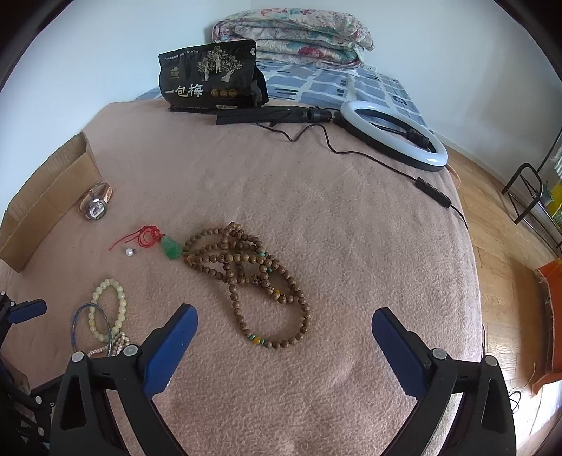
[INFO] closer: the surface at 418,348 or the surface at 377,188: The surface at 418,348.
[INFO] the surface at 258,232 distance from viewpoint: 0.21 m.
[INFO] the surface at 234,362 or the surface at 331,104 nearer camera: The surface at 234,362.
